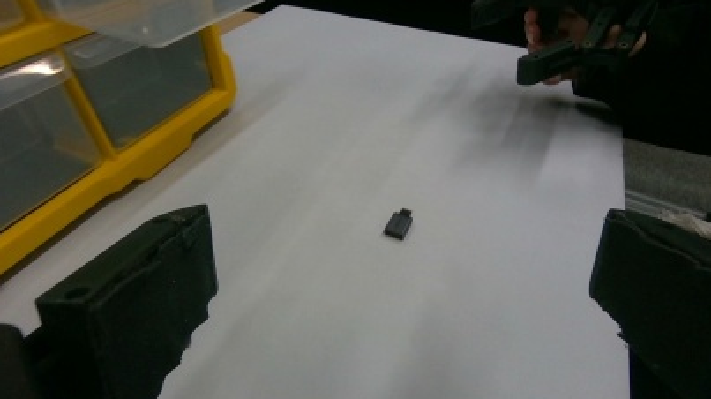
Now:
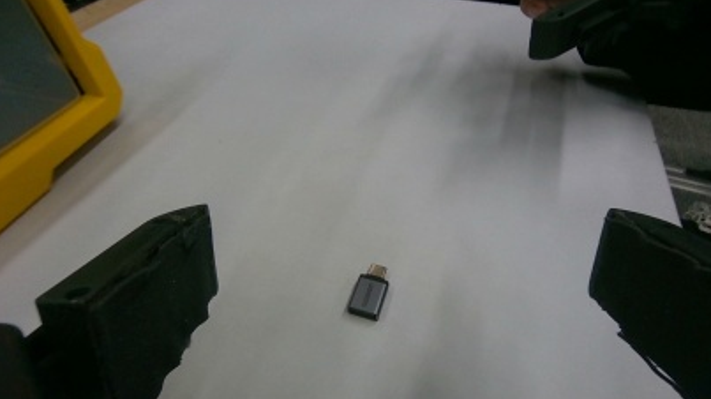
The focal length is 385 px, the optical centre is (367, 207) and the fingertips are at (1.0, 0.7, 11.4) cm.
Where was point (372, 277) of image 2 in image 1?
[402, 214]
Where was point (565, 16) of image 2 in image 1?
[539, 58]
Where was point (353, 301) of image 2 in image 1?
[388, 227]
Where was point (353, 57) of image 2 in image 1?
[400, 78]
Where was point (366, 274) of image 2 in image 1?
[398, 213]
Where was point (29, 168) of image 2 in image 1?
[179, 133]
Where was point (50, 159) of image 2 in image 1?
[192, 128]
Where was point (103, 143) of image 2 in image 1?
[220, 123]
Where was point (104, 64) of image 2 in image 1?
[231, 69]
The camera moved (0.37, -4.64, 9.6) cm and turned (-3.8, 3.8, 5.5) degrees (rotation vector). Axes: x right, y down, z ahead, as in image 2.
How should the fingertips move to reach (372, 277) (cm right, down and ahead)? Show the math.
In image 1: (402, 214)
Lens distortion: small
With the camera's turn undone = (402, 214) rotated by (3.8, -3.8, -5.5) degrees = (376, 186)
Parallax in y = 186 - 277 = -91 px
Pixels from centre = 186 - 207 = -21 px
Depth = (focal length * move down - pixels from centre * move ahead) / parallax = (385 * (-4.64) - (-21) * 9.6) / (-91) = (-1786.4 - (-201.6)) / (-91) = -1584.8 / (-91) = 17.4 cm
Right of the camera = (x - centre x) * depth / focal length = (372 - 367) * 17.4 / 385 = 0.2 cm
Down from the camera = (y - centre y) * depth / focal length = (277 - 207) * 17.4 / 385 = 3.2 cm
From the fingertips = (right, down, depth) - fingertips = (0.2, 3.2, 17.4) - (1.0, 0.7, 11.4) = (-0.8, 2.5, 6.0) cm
Would closing now pinch that exact spot? no
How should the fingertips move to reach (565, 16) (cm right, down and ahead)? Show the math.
In image 1: (539, 58)
Lens distortion: small
With the camera's turn undone = (539, 58) rotated by (3.8, -3.8, -5.5) degrees = (498, 17)
Parallax in x = 498 - 565 = -67 px
Pixels from centre = 498 - 367 = 131 px
Depth = (focal length * move right - pixels from centre * move ahead) / parallax = (385 * 0.37 - 131 * 9.6) / (-67) = (142.45 - 1257.6) / (-67) = -1115.15 / (-67) = 16.6 cm
Right of the camera: about 8.6 cm
Down from the camera: about -8.3 cm
From the fingertips = (right, down, depth) - fingertips = (8.6, -8.3, 16.6) - (1.0, 0.7, 11.4) = (7.6, -9.0, 5.2) cm
Would closing now pinch that exact spot? no
